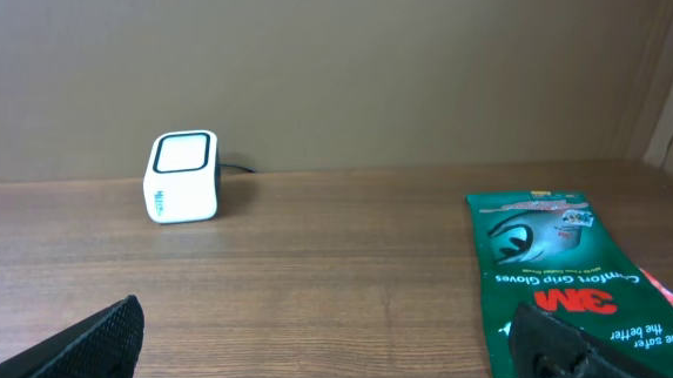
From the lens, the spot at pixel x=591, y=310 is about 321 mm away.
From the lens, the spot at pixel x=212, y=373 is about 299 mm away.
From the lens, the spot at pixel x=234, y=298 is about 374 mm away.
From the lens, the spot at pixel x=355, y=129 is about 618 mm away.
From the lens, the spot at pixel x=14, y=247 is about 455 mm away.
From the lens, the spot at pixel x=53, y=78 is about 553 mm away.
